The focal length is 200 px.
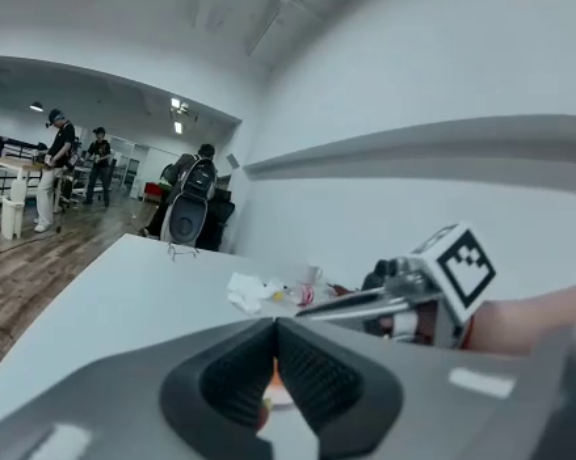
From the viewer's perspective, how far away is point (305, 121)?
4.376 feet

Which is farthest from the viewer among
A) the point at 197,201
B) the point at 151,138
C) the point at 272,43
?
the point at 151,138

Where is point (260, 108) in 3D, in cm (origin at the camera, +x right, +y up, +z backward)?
(-34.9, 165.8, -239.3)

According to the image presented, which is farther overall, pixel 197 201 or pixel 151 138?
pixel 151 138

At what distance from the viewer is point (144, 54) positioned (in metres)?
1.545

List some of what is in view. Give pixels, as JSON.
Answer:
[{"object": "orange food", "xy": [274, 382]}]

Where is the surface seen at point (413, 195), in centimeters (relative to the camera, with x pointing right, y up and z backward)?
(52.6, 13.6, -75.6)

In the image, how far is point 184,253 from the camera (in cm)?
73.2

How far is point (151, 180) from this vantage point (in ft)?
12.998

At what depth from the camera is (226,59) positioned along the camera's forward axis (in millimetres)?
2062

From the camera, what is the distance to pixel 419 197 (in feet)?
2.407

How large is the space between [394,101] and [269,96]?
1.969m

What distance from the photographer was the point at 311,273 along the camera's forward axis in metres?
0.828

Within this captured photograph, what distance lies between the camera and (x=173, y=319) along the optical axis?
34.8 cm

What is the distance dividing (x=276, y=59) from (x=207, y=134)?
280.8 cm

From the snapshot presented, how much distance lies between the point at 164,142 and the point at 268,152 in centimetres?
371.6

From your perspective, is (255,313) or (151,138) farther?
(151,138)

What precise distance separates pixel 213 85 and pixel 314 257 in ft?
8.118
